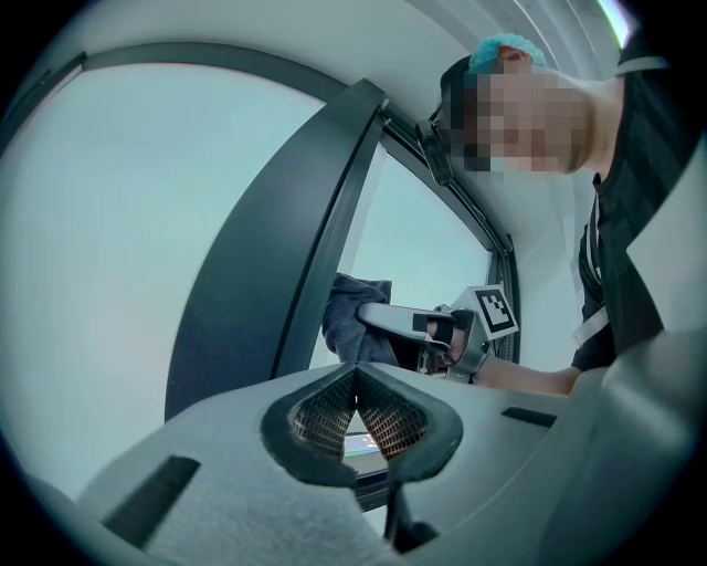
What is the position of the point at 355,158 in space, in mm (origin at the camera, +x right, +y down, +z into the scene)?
(3, -196, 231)

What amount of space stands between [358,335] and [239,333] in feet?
0.378

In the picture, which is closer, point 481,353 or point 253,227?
point 253,227

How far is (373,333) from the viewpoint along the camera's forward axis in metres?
0.181

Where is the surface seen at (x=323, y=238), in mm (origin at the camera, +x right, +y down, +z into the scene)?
(-34, -49, 183)

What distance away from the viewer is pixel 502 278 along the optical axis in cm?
64.8

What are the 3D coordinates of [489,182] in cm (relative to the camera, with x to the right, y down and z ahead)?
(50.6, -36.7, 46.3)

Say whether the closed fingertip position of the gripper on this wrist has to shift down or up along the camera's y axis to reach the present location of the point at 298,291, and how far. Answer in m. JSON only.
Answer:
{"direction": "up", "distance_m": 0.044}

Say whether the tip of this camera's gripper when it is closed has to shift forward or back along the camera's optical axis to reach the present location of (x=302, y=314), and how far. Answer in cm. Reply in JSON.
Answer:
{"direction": "forward", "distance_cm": 4.9}

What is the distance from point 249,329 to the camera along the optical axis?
4.35 inches

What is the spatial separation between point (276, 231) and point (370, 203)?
335 millimetres

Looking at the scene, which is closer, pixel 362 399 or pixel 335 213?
pixel 362 399

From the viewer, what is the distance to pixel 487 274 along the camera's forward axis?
691 millimetres

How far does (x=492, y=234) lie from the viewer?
0.575 meters

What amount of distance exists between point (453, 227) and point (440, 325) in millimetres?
553

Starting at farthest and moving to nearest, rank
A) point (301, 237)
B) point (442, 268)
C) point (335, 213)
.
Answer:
point (442, 268) > point (335, 213) > point (301, 237)

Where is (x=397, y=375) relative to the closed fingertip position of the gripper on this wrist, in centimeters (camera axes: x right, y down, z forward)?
(1.7, 0.0, -2.5)

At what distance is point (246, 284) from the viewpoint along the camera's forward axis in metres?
0.115

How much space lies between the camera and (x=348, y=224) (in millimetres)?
206

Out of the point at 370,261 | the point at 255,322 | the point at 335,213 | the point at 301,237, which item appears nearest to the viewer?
the point at 255,322

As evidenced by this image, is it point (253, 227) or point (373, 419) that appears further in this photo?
point (253, 227)

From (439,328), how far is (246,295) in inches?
7.41

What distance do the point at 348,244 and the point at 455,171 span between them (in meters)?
0.426

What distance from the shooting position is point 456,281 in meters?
0.567

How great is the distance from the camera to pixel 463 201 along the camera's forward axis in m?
0.491

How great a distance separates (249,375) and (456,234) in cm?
71.7

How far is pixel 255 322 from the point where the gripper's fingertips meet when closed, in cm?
8.5
